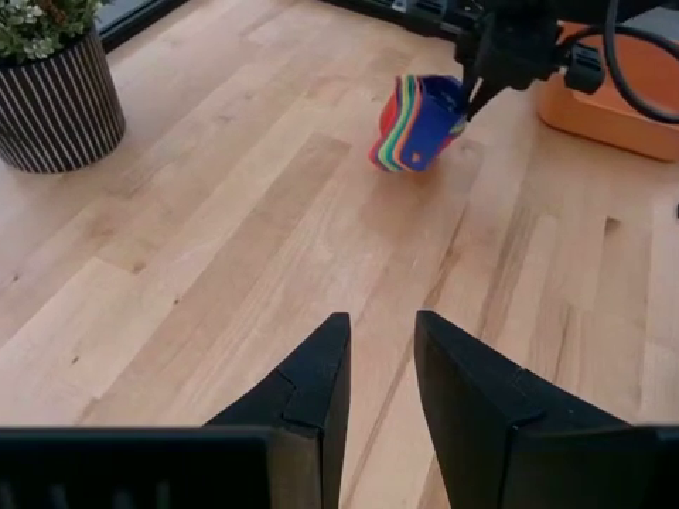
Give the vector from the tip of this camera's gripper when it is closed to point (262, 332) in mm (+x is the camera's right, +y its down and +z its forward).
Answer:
(-73, 44, 263)

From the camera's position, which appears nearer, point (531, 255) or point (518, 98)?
point (531, 255)

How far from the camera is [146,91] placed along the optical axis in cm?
54.8

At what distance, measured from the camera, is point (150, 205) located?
44.4cm

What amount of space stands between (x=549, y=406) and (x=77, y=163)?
19.95 inches

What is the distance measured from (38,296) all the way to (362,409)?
281mm

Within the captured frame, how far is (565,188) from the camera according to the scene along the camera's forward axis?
50.5 centimetres

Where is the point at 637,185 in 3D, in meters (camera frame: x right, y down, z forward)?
(0.340, -0.078, 0.518)

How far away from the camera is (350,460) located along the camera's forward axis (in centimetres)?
31.9

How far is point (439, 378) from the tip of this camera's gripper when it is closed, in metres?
0.03

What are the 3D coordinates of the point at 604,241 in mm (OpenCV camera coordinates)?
(270, -14, 463)

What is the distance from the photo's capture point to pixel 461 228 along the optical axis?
1.498ft

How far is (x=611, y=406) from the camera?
357 millimetres

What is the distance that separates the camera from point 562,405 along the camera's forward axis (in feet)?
0.21

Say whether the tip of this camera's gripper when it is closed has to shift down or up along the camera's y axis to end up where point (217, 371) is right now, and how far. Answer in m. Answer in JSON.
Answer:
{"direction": "down", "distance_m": 0.069}

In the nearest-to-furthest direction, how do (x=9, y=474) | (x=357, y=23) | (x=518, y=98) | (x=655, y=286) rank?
(x=9, y=474) → (x=655, y=286) → (x=518, y=98) → (x=357, y=23)

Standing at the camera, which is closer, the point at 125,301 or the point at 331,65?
the point at 125,301

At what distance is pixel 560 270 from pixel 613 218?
0.357ft

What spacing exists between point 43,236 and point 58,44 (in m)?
0.17

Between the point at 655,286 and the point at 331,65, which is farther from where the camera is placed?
the point at 331,65

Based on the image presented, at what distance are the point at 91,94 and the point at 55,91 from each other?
0.04m

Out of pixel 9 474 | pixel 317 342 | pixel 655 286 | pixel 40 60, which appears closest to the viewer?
pixel 9 474

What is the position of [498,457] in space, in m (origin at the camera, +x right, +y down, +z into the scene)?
(0.022, 0.028, 0.062)

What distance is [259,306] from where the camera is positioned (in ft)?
1.27

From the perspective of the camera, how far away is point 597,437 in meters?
0.04

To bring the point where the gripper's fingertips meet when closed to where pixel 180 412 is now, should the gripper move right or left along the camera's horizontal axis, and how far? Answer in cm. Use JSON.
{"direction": "left", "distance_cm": 12.6}

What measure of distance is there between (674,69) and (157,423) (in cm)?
70.1
